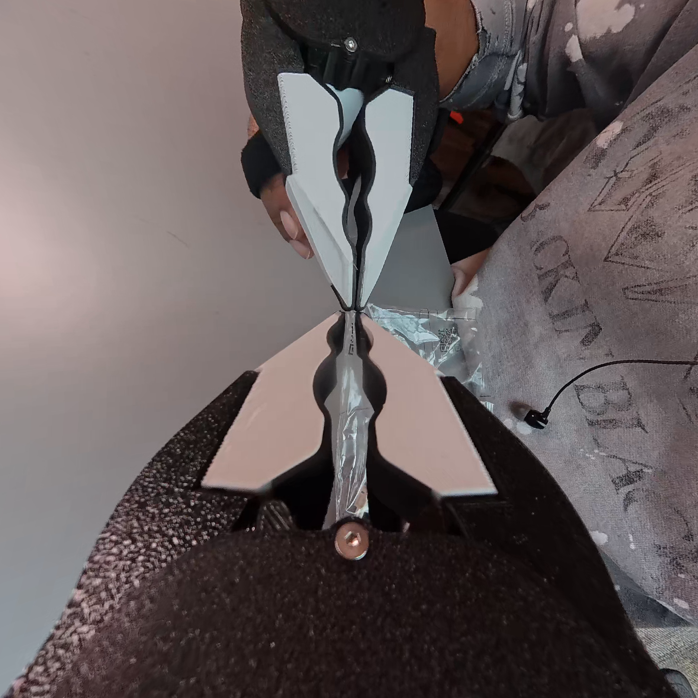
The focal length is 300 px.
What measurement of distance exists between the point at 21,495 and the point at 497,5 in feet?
1.562

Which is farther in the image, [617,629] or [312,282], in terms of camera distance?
[312,282]

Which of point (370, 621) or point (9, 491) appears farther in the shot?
point (9, 491)

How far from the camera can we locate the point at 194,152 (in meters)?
0.264

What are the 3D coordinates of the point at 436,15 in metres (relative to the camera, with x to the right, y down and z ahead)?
(0.070, -0.265, 0.237)

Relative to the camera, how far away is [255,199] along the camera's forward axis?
263mm

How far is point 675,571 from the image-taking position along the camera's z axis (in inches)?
6.46

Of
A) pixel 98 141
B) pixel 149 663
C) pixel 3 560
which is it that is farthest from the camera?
pixel 98 141

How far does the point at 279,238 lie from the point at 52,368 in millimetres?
171

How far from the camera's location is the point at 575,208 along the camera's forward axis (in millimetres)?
232

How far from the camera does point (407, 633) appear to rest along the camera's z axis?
0.042 meters

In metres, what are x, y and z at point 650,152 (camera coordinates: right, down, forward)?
(0.205, -0.133, 0.202)

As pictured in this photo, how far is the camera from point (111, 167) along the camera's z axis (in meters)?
0.231

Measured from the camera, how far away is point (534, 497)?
6.2cm

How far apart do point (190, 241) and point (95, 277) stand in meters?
0.065

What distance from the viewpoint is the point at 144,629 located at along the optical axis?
0.042 meters

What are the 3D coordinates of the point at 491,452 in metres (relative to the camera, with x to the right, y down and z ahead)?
(0.034, 0.025, 0.071)

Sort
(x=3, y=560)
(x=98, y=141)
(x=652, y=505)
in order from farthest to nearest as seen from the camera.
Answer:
(x=98, y=141) → (x=652, y=505) → (x=3, y=560)

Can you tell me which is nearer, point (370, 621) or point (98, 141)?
point (370, 621)

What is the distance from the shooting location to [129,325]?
18.6 cm

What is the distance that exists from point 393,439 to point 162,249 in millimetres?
222

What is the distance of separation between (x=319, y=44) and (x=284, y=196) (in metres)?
0.061

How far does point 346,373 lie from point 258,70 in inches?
6.59
